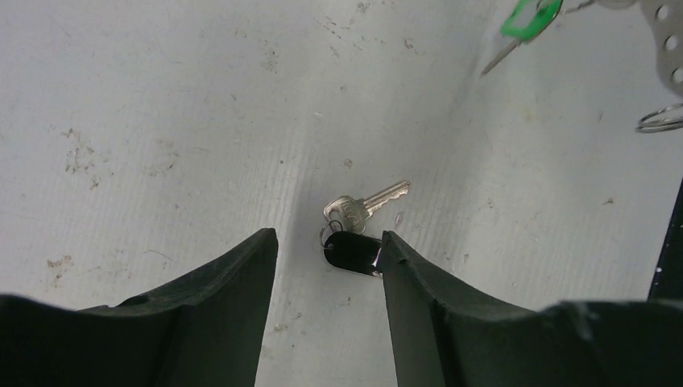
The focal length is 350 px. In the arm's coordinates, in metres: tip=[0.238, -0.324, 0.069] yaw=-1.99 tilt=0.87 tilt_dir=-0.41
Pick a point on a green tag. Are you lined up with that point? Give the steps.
Green tag: at (523, 30)
Spot straight below the gripper: (332, 225)
Error right in the picture ≈ 0.111 m
Error up in the picture ≈ 0.115 m
Picture right, in the arm's axes = (cos(yaw), sin(yaw)) = (cos(-1.99), sin(-1.99)) = (-0.407, -0.913)
Picture up, in the arm's axes = (-sin(yaw), cos(yaw)) = (0.913, -0.407)
Move = error right * picture right + error up * picture up = 0.111 * (-0.407, -0.913) + 0.115 * (0.913, -0.407) = (0.060, -0.148) m
Goal = tip + move = (0.238, -0.324) + (0.060, -0.148) = (0.298, -0.472) m
Length of the move = sqrt(0.060^2 + (-0.148)^2) = 0.160 m
Lined up (within 0.02 m)? 0.160 >= 0.02, so no
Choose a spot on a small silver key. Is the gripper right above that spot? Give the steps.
Small silver key: at (354, 210)
Spot straight below the gripper: (332, 225)
Error right in the picture ≈ 0.013 m
Error up in the picture ≈ 0.009 m
Picture right, in the arm's axes = (cos(yaw), sin(yaw)) = (cos(-1.99), sin(-1.99)) = (-0.407, -0.913)
Picture up, in the arm's axes = (-sin(yaw), cos(yaw)) = (0.913, -0.407)
Move = error right * picture right + error up * picture up = 0.013 * (-0.407, -0.913) + 0.009 * (0.913, -0.407) = (0.003, -0.016) m
Goal = tip + move = (0.238, -0.324) + (0.003, -0.016) = (0.241, -0.340) m
Length of the move = sqrt(0.003^2 + (-0.016)^2) = 0.016 m
Lined up (within 0.02 m)? 0.016 < 0.02, so yes
